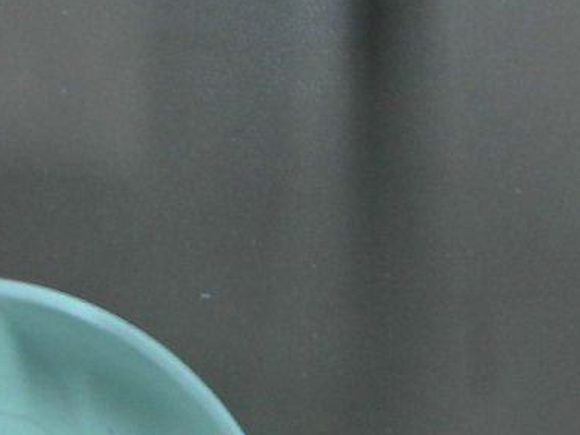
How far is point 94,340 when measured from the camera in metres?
0.152

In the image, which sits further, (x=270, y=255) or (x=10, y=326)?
(x=270, y=255)

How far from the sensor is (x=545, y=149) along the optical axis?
0.654 feet

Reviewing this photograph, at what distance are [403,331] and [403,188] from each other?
39 mm

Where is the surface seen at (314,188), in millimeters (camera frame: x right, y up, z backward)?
(7, 8, -198)

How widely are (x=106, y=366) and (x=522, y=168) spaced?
122mm

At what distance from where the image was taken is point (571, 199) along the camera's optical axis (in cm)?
19.9

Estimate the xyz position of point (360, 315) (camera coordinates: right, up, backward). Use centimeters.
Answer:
(1.9, -2.7, -19.7)

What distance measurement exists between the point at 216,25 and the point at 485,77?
78 millimetres

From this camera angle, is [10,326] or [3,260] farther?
[3,260]

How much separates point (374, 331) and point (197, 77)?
3.38 inches

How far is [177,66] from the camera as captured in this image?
0.652 feet

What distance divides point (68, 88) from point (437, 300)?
4.67 inches

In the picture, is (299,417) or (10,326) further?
(299,417)

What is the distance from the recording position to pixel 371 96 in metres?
0.199

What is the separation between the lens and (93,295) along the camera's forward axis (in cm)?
19.6

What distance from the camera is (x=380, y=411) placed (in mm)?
196

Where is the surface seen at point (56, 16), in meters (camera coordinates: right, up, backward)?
(-0.067, 0.058, -0.199)

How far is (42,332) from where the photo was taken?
0.522 feet

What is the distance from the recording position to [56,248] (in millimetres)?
196
